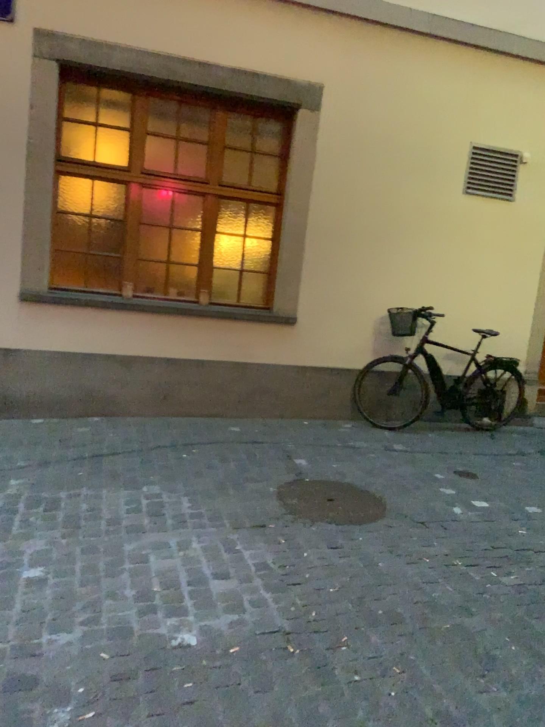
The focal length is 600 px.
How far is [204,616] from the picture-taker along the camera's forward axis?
8.07 feet

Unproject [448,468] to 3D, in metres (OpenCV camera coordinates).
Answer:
(1.39, 0.89, 4.75)

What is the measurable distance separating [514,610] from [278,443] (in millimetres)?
2548

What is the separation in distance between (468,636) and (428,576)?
1.68 ft

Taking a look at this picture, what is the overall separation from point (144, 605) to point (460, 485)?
2660mm

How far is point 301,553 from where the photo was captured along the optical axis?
3105mm

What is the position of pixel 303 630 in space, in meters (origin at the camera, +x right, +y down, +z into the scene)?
(0.13, 1.09, 2.40)

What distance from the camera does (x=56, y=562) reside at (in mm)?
2834

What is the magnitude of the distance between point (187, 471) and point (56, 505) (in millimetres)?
970

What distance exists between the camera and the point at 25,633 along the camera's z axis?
7.45 feet

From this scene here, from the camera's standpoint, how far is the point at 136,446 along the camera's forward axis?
4602mm

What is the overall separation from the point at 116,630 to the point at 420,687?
114 cm

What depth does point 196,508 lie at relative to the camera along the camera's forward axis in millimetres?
3602

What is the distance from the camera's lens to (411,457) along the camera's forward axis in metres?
4.96

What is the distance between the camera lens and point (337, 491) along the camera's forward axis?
4.07 m

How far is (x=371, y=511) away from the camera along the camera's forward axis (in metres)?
3.76

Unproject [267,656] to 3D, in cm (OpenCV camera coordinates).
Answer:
(-2, 111, 222)
